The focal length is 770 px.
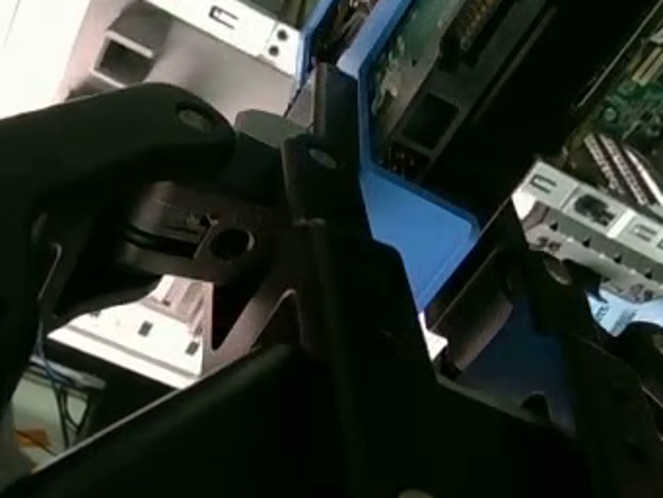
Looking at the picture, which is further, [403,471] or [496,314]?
[496,314]

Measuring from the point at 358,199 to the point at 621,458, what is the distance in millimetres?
47

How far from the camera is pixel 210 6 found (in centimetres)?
28.6

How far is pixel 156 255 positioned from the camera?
0.11 m

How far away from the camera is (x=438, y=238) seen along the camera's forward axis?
0.13 m

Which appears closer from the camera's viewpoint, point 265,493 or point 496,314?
point 265,493

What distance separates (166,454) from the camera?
6.9 cm

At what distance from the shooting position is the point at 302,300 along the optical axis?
0.09m

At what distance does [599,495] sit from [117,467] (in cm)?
4.8

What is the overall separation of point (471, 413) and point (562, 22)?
67 mm

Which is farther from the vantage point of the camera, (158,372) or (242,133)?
(158,372)

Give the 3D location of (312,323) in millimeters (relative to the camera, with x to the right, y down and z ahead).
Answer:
(-2, 8, 86)

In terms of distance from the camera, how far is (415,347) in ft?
0.28

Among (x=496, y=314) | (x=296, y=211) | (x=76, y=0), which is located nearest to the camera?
(x=296, y=211)

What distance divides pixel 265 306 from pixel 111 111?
3.2 cm

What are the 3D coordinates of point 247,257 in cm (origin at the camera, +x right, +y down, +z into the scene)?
(-1.2, 0.1, 11.1)

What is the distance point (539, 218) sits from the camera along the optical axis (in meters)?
0.38

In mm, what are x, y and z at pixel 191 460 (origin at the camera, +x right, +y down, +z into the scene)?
(-12, 19, 70)

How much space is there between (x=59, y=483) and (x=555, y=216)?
1.129 ft

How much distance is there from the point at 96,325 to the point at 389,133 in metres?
0.51

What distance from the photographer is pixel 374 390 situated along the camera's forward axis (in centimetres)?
7.8

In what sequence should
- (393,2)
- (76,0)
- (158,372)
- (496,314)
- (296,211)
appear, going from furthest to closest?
(158,372) → (76,0) → (393,2) → (496,314) → (296,211)

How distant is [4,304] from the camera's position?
7.0 centimetres
